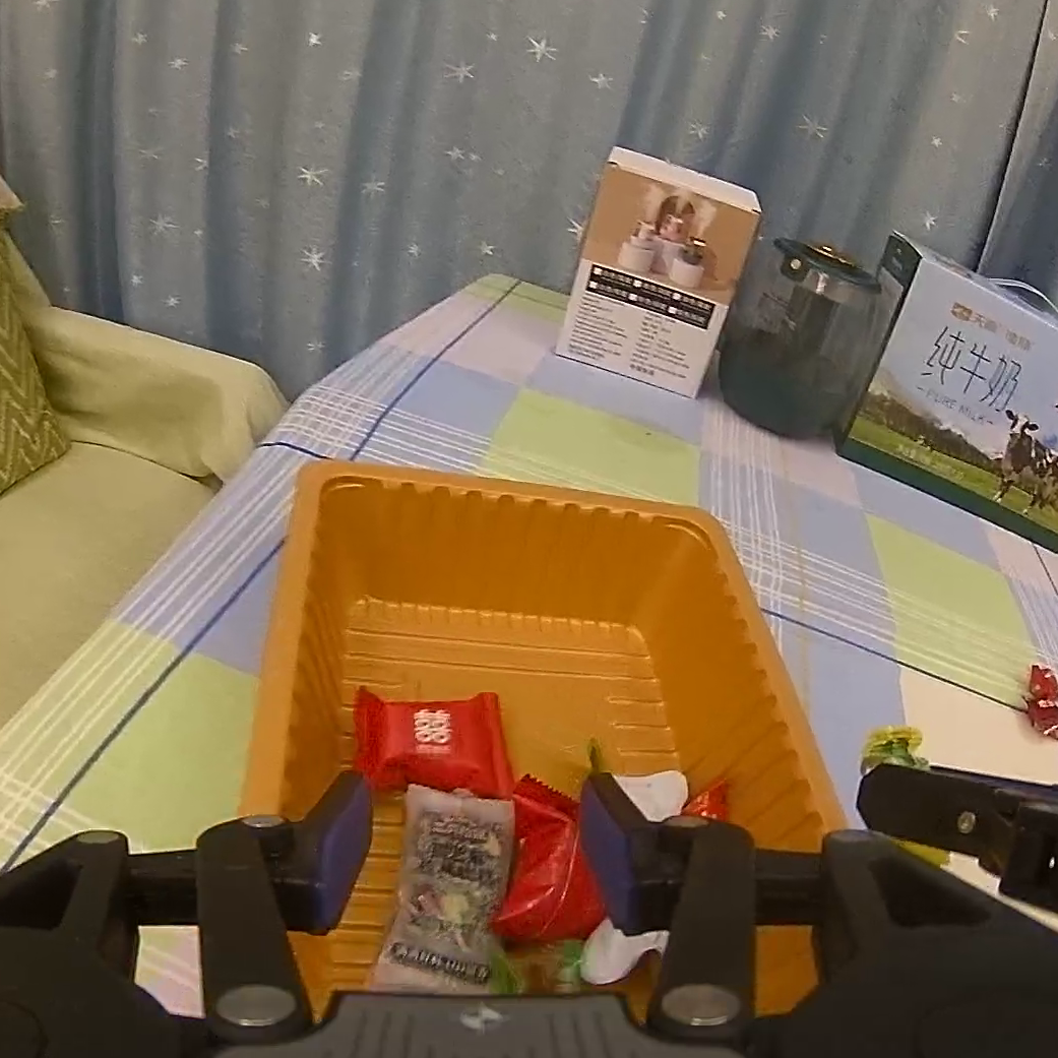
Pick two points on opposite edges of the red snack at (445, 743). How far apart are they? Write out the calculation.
Physical size ≈ 6.1 cm
Endpoints: (354, 740), (505, 746)
Size in the image = √((505 − 354)² + (746 − 740)²) = 151 px
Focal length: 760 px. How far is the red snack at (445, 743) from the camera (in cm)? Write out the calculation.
Distance = focal length × physical size / size in the image = 760 × 6.1 / 151 = 30.7 cm
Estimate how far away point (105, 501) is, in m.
0.90
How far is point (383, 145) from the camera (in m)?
0.79
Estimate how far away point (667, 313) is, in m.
0.60
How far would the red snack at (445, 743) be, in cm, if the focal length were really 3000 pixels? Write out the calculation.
Distance = focal length × physical size / size in the image = 3000 × 6.1 / 151 = 121.2 cm
